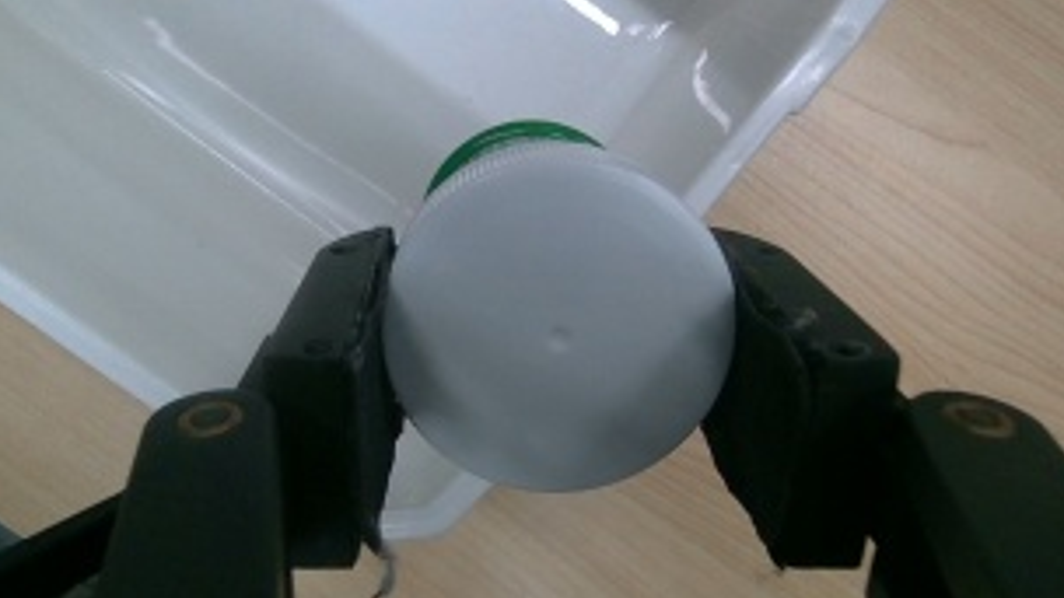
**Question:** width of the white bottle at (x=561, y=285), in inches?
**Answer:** 1.6 in wide.

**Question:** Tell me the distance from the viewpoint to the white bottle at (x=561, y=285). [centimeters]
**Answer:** It's about 8.8 cm away.

